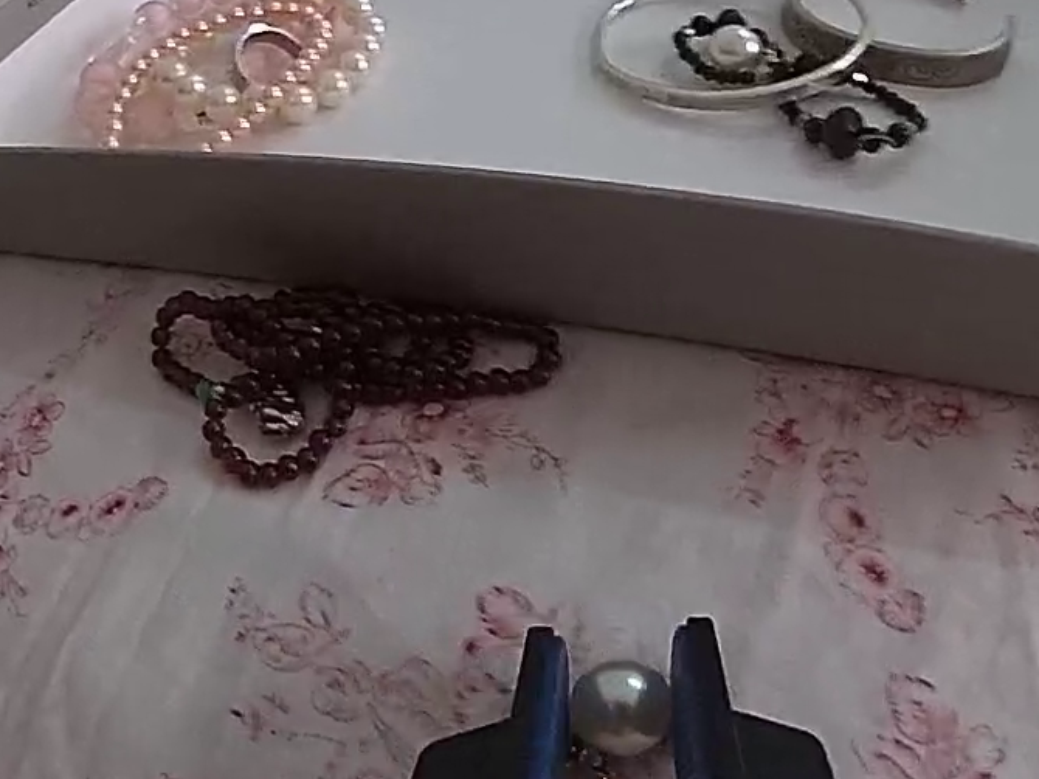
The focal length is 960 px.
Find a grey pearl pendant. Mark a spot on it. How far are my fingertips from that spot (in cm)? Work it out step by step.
Where the fingertips would meet: at (628, 678), depth ≈ 12.9 cm
Grey pearl pendant: at (617, 706), depth ≈ 11.9 cm
Ahead = object depth - fingertip depth = 11.9 - 12.9 = -1.0 cm
Right of the fingertips ≈ -0.1 cm
Down from the fingertips ≈ 0.1 cm
Distance = √(ahead² + right² + down²) = √((-1.0)² + (-0.1)² + 0.1²) = 1.0 cm
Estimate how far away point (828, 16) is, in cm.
24.2
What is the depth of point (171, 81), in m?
0.212
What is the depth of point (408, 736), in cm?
12.5
